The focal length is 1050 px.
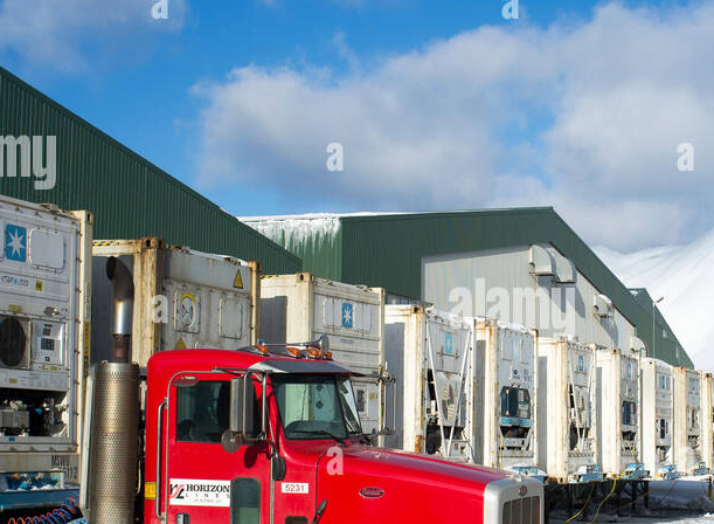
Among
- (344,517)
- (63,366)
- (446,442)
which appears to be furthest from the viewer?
(446,442)

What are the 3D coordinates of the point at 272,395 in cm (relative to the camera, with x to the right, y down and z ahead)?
(-66, 107, 847)

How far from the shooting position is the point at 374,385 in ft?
48.9

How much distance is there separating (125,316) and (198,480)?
271 centimetres

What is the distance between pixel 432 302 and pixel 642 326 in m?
20.9

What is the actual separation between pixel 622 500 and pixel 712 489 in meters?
4.56

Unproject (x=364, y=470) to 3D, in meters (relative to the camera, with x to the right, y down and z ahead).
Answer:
(0.05, 1.62, 8.10)

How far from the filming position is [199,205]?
2727cm

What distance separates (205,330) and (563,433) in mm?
11553

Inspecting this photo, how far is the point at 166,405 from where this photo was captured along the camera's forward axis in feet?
29.5

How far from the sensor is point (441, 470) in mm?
8021

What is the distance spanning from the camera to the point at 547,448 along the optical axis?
21.0 meters

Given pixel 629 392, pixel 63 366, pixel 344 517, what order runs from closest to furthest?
pixel 344 517 < pixel 63 366 < pixel 629 392

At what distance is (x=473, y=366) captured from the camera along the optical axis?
725 inches

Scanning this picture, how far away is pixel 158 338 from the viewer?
35.7 ft

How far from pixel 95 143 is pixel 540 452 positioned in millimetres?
12017

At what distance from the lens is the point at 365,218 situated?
94.7 ft

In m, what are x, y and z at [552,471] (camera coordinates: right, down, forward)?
(3.94, 4.25, 20.71)

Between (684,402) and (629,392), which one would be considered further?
(684,402)

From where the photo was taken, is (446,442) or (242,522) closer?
(242,522)

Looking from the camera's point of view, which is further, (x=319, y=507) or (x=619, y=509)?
(x=619, y=509)

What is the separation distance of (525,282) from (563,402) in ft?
50.2

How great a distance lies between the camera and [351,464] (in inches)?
321
